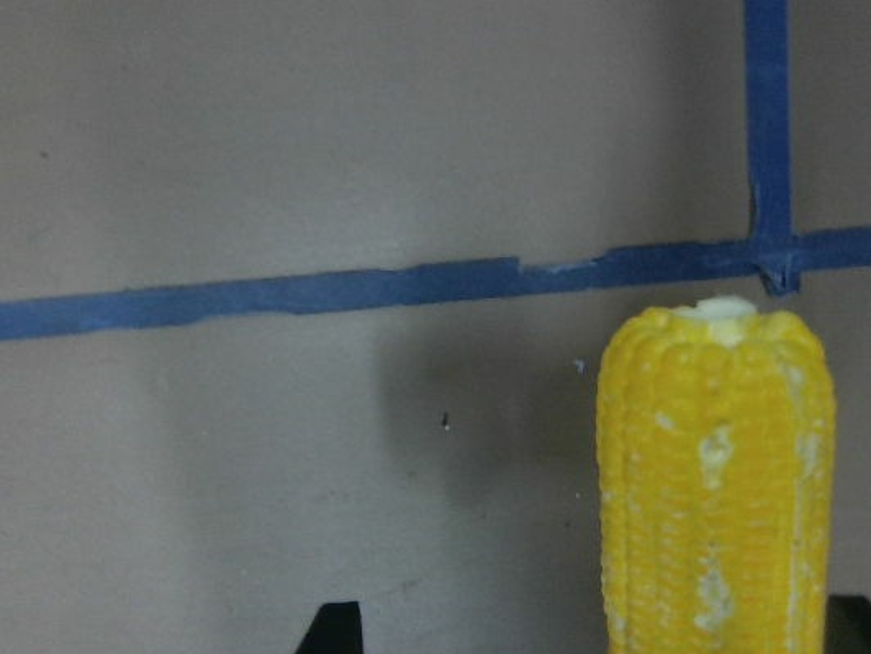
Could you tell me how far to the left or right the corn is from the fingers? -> Right: 20 mm
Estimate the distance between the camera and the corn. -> 127 mm
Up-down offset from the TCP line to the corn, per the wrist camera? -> Up: 33 mm
